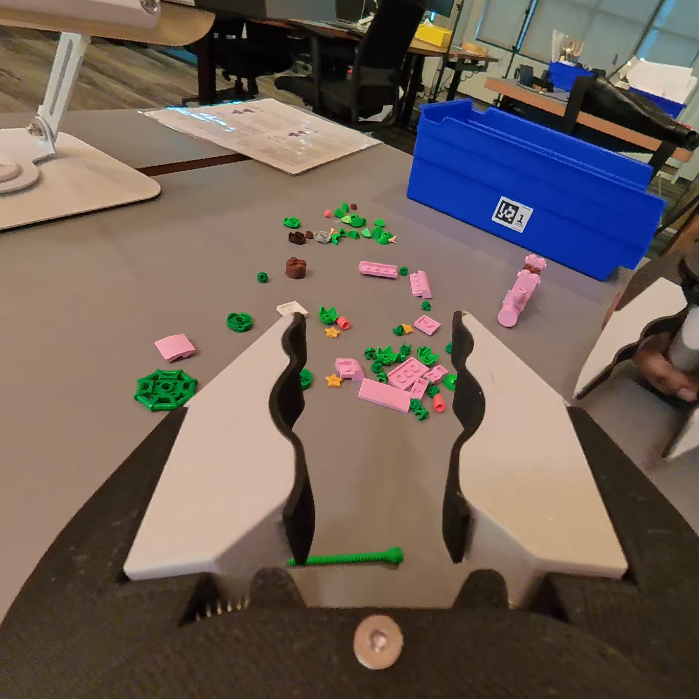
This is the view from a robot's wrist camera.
### Which is at less depth: the surface at column 371, row 31 or the surface at column 431, row 318?
the surface at column 431, row 318

### Which is at less depth: the surface at column 450, row 416 or the surface at column 317, row 655?
the surface at column 317, row 655

### Which is at less depth: the surface at column 646, row 107 or the surface at column 155, row 22?
the surface at column 155, row 22

